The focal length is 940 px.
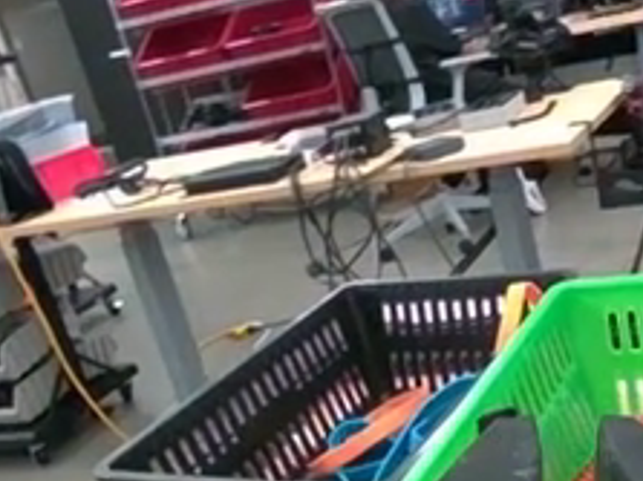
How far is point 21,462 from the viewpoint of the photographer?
3.09m

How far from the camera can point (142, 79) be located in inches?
205.57

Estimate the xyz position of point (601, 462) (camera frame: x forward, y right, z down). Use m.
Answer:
(0.094, 0.029, 0.023)

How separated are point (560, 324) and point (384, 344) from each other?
0.11m

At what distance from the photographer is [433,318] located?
15.71 inches

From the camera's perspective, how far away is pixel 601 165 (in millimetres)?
2211

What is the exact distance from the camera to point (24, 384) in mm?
3064

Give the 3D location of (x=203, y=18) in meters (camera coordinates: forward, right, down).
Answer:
(5.129, -0.582, -1.150)

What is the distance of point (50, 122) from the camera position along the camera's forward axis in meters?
2.88

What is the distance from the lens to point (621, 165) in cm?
223.6

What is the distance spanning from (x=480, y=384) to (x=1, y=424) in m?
3.05

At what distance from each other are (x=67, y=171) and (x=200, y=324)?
1.15m

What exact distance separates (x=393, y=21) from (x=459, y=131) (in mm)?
1436

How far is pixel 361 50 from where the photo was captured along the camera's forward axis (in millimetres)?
3651

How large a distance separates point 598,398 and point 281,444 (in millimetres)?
122

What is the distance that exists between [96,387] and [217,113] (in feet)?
7.00

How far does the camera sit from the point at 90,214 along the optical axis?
254.2 centimetres

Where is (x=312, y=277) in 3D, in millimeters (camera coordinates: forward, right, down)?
(3966, -19, 159)
